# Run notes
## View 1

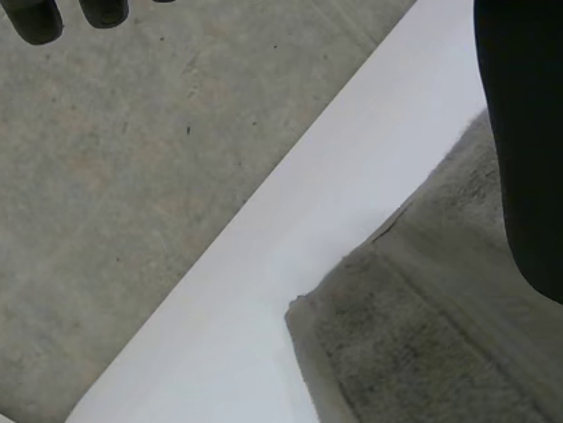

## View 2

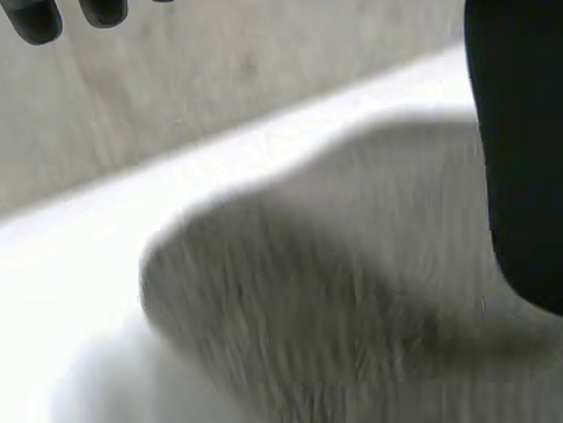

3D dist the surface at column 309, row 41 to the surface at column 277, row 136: 18.7 cm.
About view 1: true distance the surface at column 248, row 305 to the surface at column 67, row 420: 31.0 cm.
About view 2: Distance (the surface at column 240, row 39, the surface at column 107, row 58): 16.9 cm.
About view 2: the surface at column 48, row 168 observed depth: 58.9 cm.
